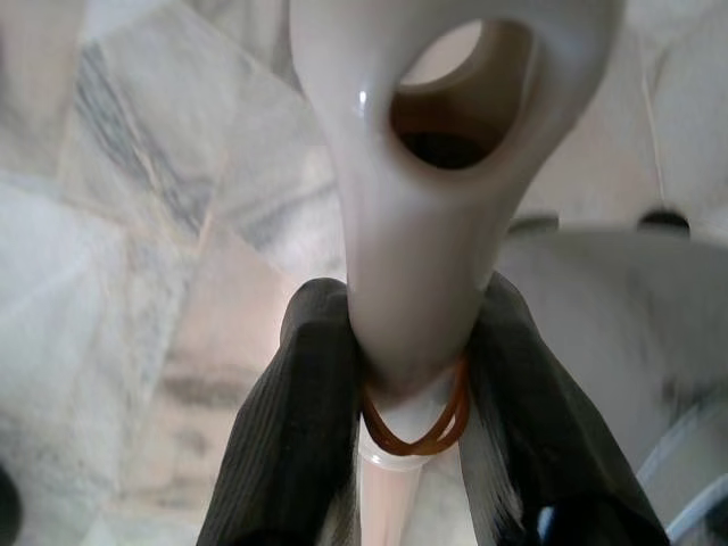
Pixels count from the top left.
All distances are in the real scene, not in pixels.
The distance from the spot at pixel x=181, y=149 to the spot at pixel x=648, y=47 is 0.610 m.
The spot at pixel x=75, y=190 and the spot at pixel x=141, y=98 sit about 0.162 m from each other.
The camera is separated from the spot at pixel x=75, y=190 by 0.648 m.
